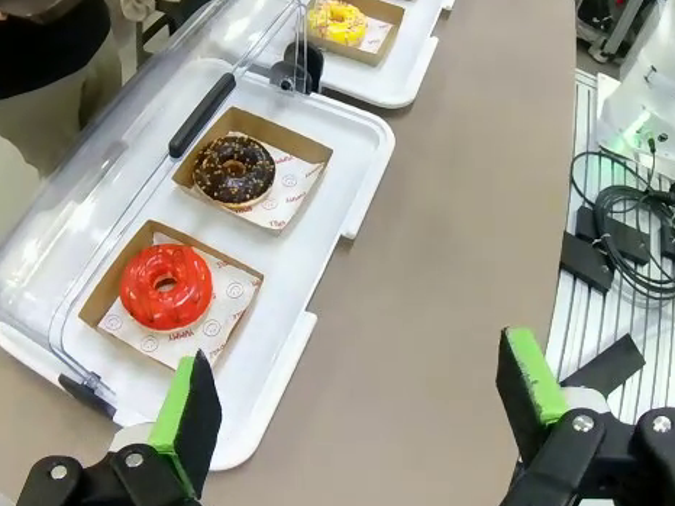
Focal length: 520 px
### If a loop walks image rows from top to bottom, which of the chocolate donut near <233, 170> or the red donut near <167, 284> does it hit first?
The chocolate donut.

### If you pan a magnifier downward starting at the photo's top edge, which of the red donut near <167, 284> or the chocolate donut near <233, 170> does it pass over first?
The chocolate donut.

